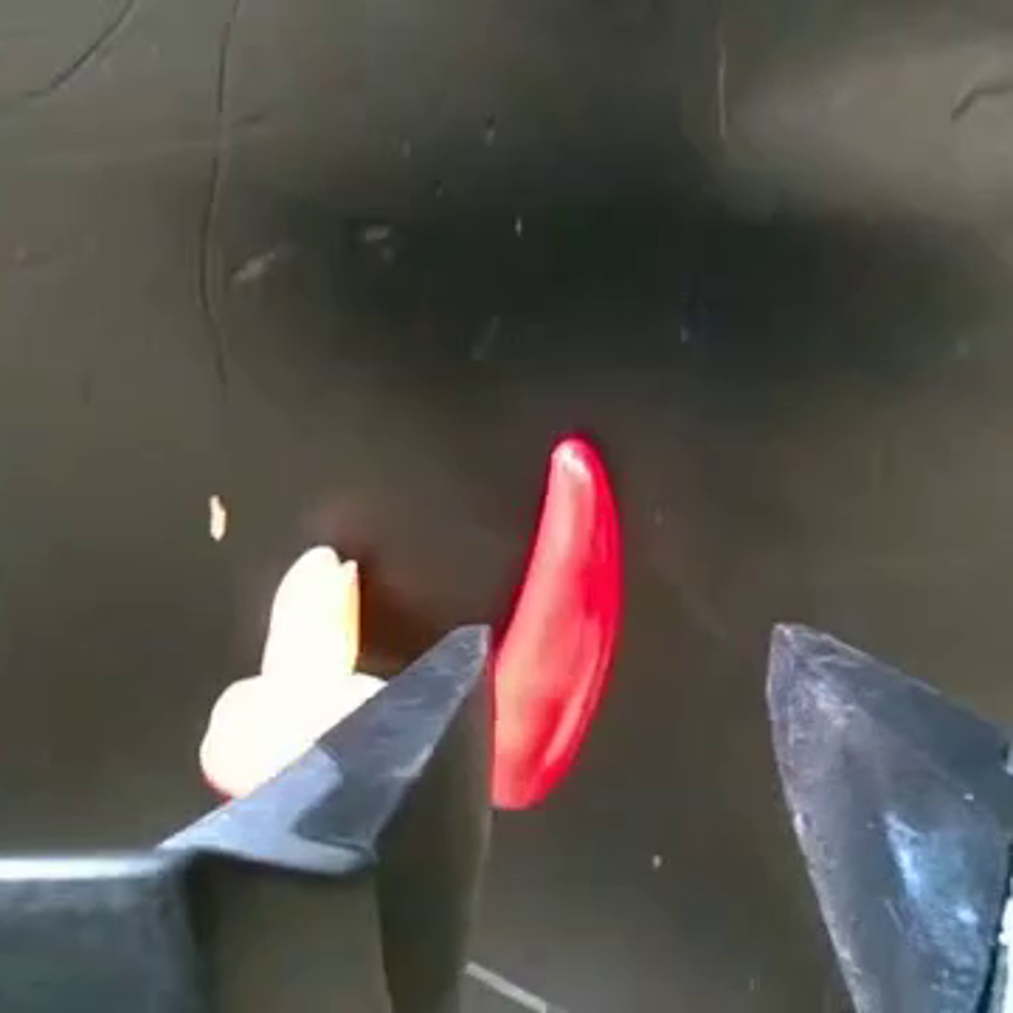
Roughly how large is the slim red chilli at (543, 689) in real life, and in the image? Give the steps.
Real span ~ 5.2 cm
Endpoints: (509, 808), (607, 476)
Span in the image = sqrt((607 - 509)**2 + (808 - 476)**2) = 346 px
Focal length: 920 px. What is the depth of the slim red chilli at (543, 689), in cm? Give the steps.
Depth = focal length * real span / span in the image = 920 * 5.2 / 346 = 13.8 cm
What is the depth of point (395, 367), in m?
0.121
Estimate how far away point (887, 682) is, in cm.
8.8
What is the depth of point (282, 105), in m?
0.105
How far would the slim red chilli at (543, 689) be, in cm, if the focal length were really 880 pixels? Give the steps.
Depth = focal length * real span / span in the image = 880 * 5.2 / 346 = 13.2 cm
